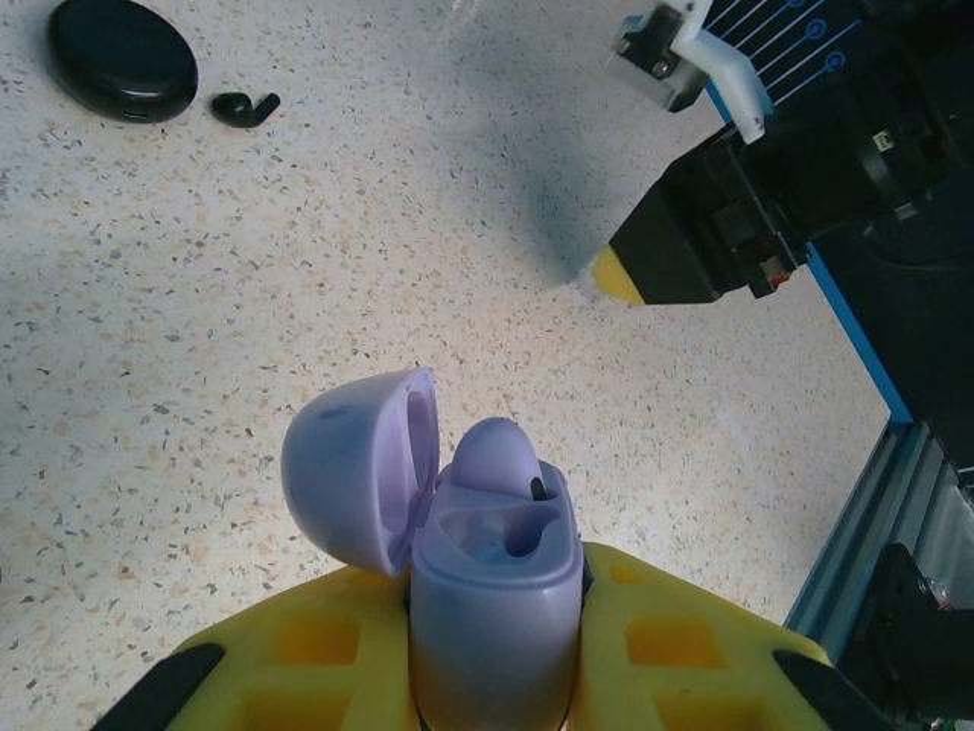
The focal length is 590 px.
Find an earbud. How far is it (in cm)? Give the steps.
Pixel: (232, 107)
Endpoints: (212, 110), (274, 110)
Apparent size = 274 - 212 = 62 px
True size ~ 2.7 cm
Distance from the camera = focal length * true size / apparent size = 590 * 2.7 / 62 = 25.7 cm
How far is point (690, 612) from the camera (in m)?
0.07
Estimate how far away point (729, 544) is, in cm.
35.0
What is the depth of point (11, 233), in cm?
19.0
